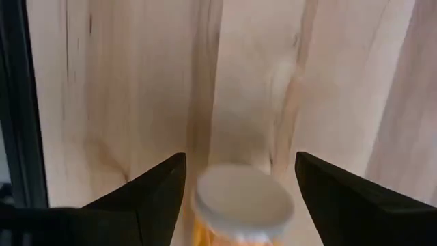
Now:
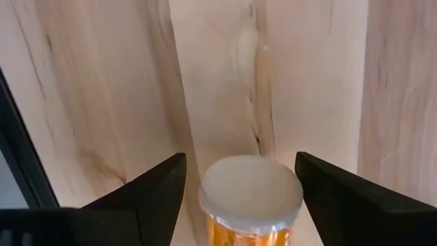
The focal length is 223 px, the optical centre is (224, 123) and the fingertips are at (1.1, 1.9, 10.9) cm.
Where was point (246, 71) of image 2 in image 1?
[278, 96]
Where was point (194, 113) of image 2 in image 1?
[218, 123]
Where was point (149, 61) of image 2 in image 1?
[187, 65]
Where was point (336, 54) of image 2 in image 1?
[361, 99]
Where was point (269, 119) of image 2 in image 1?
[287, 145]
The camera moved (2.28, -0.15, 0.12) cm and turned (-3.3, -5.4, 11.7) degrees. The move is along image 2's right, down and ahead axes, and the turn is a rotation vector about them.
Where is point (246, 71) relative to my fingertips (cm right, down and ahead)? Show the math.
Match in image 1: (278, 96)
Lens distortion: small
Without the rotation = (278, 96) rotated by (3.3, 5.4, -11.7) degrees = (293, 69)
Parallax in x = 293 − 246 = 47 px
Pixels from centre = 293 − 224 = 69 px
Depth = (focal length × move right − pixels from centre × move ahead) ÷ parallax = (223 × 2.28 − 69 × 0.12) ÷ 47 = (508.44 − 8.28) ÷ 47 = 500.16 ÷ 47 = 10.6 cm
Right of the camera = (x − centre x) × depth ÷ focal length = (246 − 224) × 10.6 ÷ 223 = 1.0 cm
Down from the camera = (y − centre y) × depth ÷ focal length = (71 − 123) × 10.6 ÷ 223 = -2.5 cm
From the fingertips = (right, down, depth) − fingertips = (1.0, -2.5, 10.6) − (1.1, 1.9, 10.9) = (-0.1, -4.4, -0.3) cm
Between the fingers? no
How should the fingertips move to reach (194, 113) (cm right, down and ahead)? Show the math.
Match in image 1: (218, 123)
Lens distortion: small
Without the rotation = (218, 123) rotated by (3.3, 5.4, -11.7) degrees = (238, 109)
Parallax in x = 238 − 194 = 44 px
Pixels from centre = 238 − 224 = 14 px
Depth = (focal length × move right − pixels from centre × move ahead) ÷ parallax = (223 × 2.28 − 14 × 0.12) ÷ 44 = (508.44 − 1.68) ÷ 44 = 506.76 ÷ 44 = 11.5 cm
Right of the camera = (x − centre x) × depth ÷ focal length = (194 − 224) × 11.5 ÷ 223 = -1.5 cm
Down from the camera = (y − centre y) × depth ÷ focal length = (113 − 123) × 11.5 ÷ 223 = -0.5 cm
From the fingertips = (right, down, depth) − fingertips = (-1.5, -0.5, 11.5) − (1.1, 1.9, 10.9) = (-2.6, -2.4, 0.6) cm
Between the fingers? no
